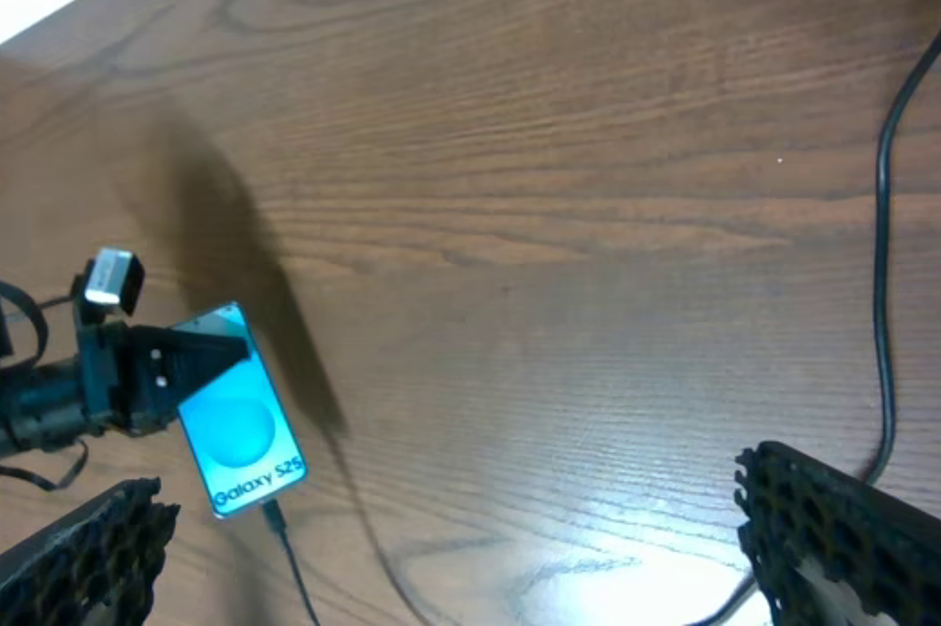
fingertip-to-phone near 245,447 lateral offset (centimeters; use signs: + is right): -13
the phone near 245,447 distance to camera (centimeters): 42
